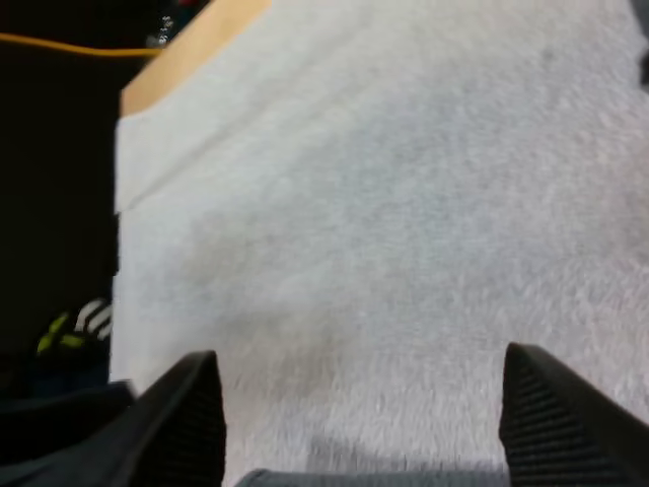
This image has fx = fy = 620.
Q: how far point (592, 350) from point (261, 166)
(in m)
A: ~0.299m
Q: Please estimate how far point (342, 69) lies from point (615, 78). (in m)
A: ~0.182m
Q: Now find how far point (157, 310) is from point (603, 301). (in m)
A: ~0.443m
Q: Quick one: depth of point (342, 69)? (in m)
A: ~0.398m
